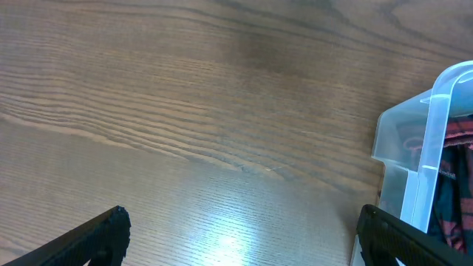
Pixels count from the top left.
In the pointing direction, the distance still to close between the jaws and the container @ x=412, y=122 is 14.2cm.
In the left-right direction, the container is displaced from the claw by 17.1cm right.
